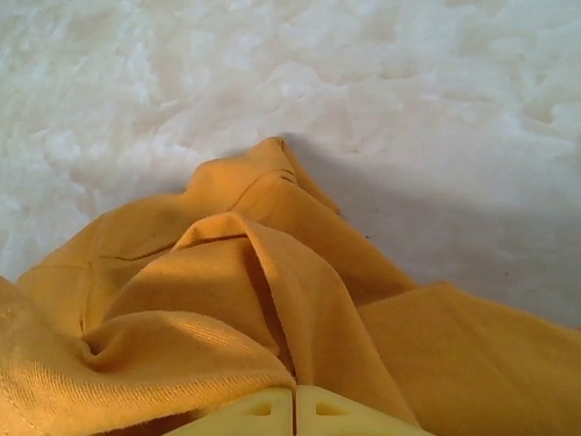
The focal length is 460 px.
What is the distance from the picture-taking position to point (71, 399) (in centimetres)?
9.3

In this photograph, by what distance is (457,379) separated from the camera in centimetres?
13.5

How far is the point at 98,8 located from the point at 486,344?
0.394 meters

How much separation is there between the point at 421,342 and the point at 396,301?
0.017m

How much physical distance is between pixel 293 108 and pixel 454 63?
0.087 m

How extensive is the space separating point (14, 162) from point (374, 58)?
291 mm

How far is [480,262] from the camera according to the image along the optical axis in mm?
191

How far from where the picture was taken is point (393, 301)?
159mm

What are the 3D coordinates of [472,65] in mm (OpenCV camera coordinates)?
(88, -73, 223)

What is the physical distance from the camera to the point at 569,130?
0.194m

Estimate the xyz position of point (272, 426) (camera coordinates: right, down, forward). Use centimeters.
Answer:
(-0.3, 3.3, 7.2)

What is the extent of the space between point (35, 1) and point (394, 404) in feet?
1.593

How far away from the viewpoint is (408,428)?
0.071 m

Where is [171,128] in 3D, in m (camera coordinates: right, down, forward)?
(-0.077, -0.058, 0.298)

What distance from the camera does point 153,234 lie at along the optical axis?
231 millimetres

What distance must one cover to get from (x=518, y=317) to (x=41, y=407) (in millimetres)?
132

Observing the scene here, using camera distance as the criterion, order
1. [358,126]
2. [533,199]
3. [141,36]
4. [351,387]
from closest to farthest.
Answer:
[351,387]
[533,199]
[358,126]
[141,36]

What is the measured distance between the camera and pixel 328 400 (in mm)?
81

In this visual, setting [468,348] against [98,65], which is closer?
[468,348]

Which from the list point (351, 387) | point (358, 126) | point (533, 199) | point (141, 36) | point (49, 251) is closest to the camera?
point (351, 387)

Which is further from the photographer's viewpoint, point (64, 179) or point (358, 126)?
point (64, 179)

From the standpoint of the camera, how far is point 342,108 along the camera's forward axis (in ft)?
0.808

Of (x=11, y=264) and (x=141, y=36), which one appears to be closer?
(x=11, y=264)
